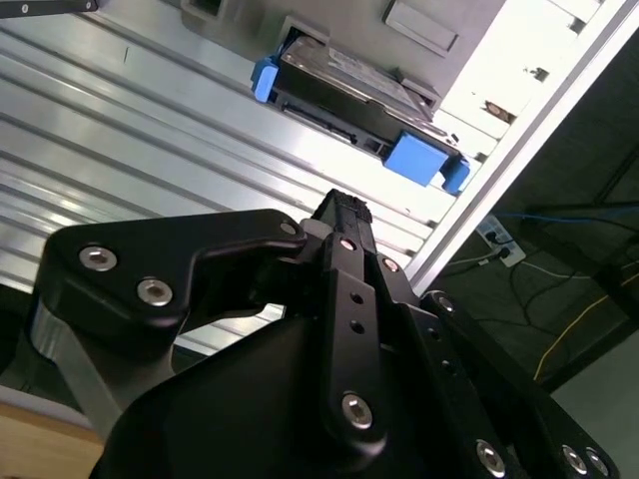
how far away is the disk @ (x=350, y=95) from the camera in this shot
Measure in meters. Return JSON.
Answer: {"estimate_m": 0.188}
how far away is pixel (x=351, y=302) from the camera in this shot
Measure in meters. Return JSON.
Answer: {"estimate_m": 0.093}
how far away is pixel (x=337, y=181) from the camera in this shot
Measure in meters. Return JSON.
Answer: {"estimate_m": 0.381}
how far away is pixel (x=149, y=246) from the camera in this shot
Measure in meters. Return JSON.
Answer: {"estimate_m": 0.083}
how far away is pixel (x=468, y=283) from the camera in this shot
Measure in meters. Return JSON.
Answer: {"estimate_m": 1.461}
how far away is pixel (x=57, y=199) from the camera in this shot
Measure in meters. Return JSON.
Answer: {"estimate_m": 0.402}
